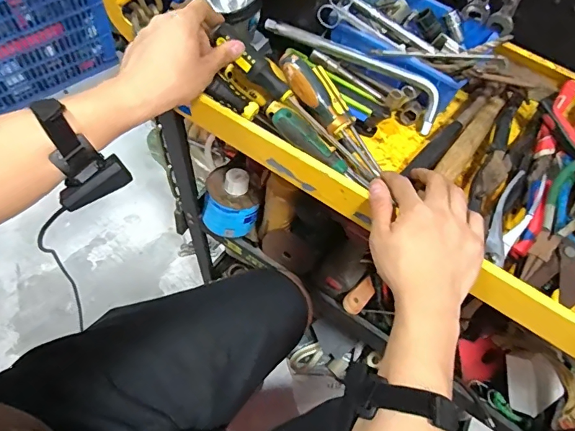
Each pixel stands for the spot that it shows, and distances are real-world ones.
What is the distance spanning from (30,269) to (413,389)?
116.9 cm

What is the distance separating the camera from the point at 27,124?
37.7 centimetres

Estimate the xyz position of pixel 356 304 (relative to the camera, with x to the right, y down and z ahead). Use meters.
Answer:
(0.112, 0.143, 0.711)

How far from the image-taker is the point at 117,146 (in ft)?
4.451

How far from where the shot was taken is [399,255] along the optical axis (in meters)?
0.404

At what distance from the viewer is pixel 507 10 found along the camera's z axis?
1.884ft

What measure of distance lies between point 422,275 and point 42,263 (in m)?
1.144

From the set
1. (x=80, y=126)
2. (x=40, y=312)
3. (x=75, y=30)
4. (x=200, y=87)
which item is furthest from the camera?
(x=75, y=30)

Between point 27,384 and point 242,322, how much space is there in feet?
0.804

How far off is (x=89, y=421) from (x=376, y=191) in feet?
1.241

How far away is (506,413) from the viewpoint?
0.674m

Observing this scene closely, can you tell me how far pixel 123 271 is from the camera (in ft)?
4.117

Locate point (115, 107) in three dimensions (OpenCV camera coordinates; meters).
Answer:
(-0.159, -0.100, 0.408)

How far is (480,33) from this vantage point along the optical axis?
0.605 metres

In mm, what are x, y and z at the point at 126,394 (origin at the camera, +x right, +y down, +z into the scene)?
(-179, 198, 488)

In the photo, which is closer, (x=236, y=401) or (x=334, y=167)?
(x=334, y=167)

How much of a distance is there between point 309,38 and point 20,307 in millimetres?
1045

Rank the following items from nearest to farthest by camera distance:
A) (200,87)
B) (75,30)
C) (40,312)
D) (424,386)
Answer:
(424,386) < (200,87) < (40,312) < (75,30)

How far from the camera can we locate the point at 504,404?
68.1cm

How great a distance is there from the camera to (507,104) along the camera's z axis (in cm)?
57.5

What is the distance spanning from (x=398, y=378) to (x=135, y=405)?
0.301 metres

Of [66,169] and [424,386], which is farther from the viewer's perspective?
[66,169]

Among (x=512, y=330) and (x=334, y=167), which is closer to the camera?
(x=334, y=167)
